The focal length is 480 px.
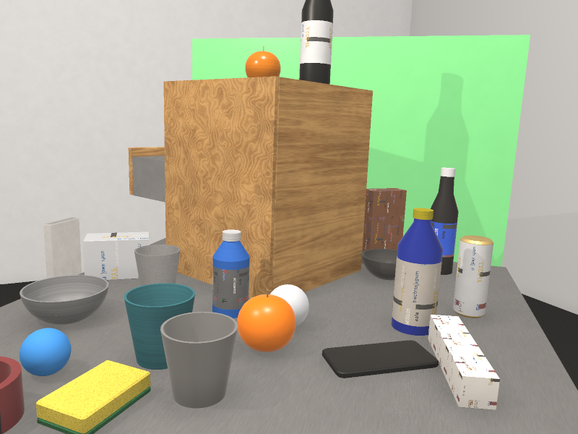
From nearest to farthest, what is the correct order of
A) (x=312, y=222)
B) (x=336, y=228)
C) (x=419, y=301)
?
(x=419, y=301) < (x=312, y=222) < (x=336, y=228)

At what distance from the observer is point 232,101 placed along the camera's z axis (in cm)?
84.2

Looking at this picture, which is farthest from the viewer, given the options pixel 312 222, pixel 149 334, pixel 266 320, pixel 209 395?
pixel 312 222

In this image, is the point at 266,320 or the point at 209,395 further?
the point at 266,320

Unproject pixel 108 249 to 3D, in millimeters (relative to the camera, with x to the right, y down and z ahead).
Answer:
(-349, 62, 933)

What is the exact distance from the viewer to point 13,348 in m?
0.66

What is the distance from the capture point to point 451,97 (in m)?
1.22

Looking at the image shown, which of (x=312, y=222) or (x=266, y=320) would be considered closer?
(x=266, y=320)

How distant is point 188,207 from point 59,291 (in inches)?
10.97

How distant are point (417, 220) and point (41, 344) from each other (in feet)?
1.76

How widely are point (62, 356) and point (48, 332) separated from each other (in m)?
0.03

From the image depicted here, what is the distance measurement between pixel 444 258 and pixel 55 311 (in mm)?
766

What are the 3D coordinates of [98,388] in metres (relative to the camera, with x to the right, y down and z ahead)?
(-0.206, 0.186, 0.521)

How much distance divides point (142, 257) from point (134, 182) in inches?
13.53

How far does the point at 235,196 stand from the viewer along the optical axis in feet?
2.84

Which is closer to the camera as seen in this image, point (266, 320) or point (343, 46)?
point (266, 320)

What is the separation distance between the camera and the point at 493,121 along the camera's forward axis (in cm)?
120.1

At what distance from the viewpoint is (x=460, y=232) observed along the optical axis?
4.159 ft

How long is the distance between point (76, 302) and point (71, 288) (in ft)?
0.38

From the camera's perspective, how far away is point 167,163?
0.98 m

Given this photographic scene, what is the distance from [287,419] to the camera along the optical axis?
52.1 centimetres

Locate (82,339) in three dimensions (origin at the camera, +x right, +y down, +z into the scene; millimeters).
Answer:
(-296, 175, 689)

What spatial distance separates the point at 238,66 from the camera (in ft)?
4.43
